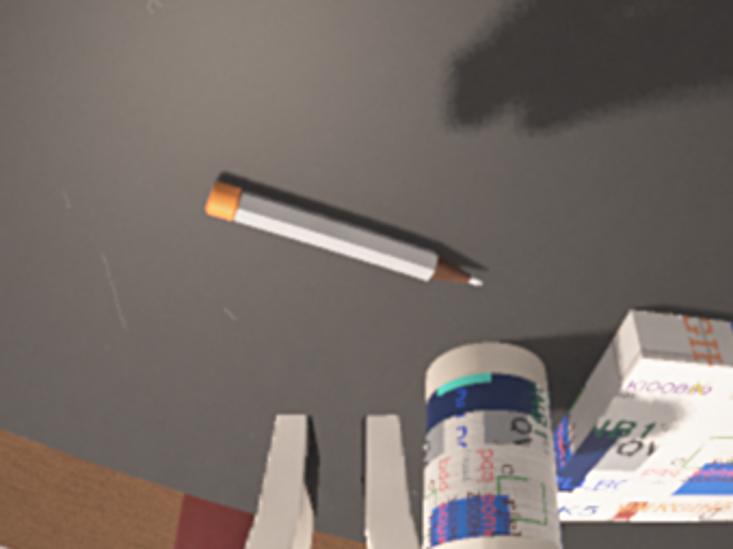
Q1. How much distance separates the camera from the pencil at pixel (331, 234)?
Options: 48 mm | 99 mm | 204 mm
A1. 204 mm

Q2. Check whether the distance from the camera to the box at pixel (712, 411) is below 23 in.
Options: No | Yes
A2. Yes

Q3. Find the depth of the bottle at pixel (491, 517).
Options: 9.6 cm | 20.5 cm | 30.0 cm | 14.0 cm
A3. 20.5 cm

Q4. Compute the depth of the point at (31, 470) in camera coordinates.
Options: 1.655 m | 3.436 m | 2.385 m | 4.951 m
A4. 2.385 m

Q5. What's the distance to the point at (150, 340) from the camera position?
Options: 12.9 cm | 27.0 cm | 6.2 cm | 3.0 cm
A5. 27.0 cm

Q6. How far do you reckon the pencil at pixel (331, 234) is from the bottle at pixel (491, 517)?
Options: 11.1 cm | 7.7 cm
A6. 11.1 cm

